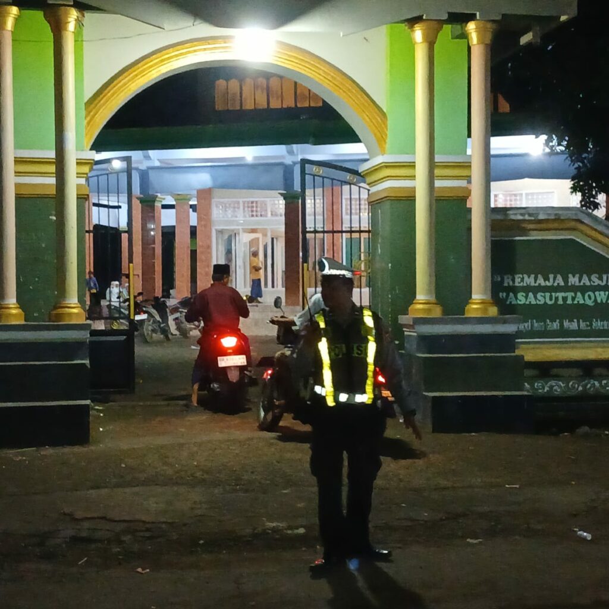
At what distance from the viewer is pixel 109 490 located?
6.12m

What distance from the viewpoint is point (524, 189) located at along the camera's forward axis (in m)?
19.5

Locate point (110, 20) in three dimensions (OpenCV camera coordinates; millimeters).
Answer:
(-1895, -2771, 8594)

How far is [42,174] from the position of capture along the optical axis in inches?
324

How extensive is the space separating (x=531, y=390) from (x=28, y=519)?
16.5ft

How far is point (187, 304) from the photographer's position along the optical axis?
56.3 feet

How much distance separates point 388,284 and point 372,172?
3.95 ft

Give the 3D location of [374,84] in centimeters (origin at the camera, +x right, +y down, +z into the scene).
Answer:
(71, -222, 890)

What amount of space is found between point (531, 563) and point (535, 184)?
1585cm

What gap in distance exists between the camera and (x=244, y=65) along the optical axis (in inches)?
358

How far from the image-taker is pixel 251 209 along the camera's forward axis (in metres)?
22.3

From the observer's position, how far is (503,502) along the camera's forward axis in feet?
19.2

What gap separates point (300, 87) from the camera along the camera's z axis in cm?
1722

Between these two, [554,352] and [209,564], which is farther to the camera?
[554,352]

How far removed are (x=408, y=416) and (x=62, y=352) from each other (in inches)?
156

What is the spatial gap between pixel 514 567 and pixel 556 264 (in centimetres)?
498

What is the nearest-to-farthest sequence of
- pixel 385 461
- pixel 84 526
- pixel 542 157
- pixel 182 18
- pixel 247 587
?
1. pixel 247 587
2. pixel 84 526
3. pixel 385 461
4. pixel 182 18
5. pixel 542 157

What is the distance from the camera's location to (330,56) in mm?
8875

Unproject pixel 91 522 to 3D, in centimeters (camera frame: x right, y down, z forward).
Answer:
(-131, 134, 541)

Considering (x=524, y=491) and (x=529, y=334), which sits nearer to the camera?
(x=524, y=491)

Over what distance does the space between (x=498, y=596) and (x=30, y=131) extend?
20.0ft

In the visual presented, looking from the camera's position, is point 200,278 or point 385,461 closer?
point 385,461

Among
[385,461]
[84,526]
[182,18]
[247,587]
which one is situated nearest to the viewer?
[247,587]
